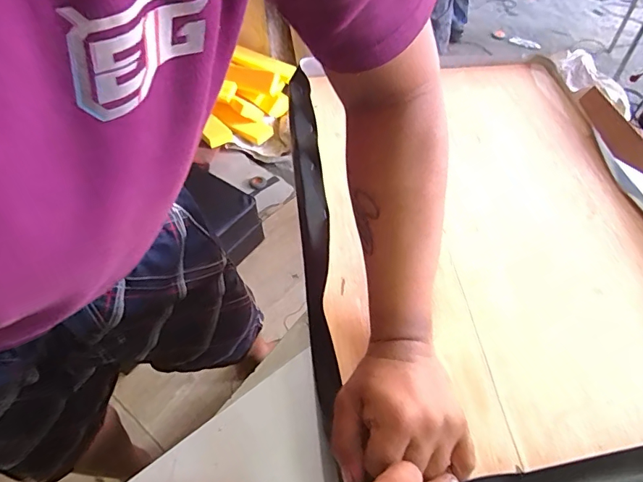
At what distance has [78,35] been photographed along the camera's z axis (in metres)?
0.202

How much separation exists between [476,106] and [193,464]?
62.5 cm

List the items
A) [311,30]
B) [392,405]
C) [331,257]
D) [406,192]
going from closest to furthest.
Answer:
[311,30] → [392,405] → [406,192] → [331,257]

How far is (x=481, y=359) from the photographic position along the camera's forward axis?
43.2 centimetres

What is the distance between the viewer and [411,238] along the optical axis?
1.272ft

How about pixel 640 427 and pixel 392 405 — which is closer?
pixel 392 405

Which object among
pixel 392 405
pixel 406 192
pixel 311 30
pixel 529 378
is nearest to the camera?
pixel 311 30

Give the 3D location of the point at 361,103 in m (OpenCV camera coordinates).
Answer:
(0.036, -0.119, 0.376)

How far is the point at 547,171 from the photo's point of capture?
0.597 meters

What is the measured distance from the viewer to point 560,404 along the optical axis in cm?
40.5

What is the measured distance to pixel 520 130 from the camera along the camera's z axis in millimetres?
659

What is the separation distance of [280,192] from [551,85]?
128.1 centimetres

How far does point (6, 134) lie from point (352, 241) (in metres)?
0.377

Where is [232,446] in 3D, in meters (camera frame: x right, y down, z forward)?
(-0.093, 0.223, 0.501)

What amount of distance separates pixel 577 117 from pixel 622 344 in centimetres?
39.4

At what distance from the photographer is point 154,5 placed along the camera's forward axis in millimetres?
214

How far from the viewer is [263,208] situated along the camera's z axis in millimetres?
1790

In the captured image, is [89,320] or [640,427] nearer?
[640,427]

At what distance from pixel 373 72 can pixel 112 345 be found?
1.714ft

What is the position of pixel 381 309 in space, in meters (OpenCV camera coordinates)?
(0.056, 0.062, 0.401)

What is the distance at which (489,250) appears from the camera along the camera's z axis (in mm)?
512

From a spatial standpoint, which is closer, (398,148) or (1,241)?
(1,241)

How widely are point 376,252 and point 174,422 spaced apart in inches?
43.69
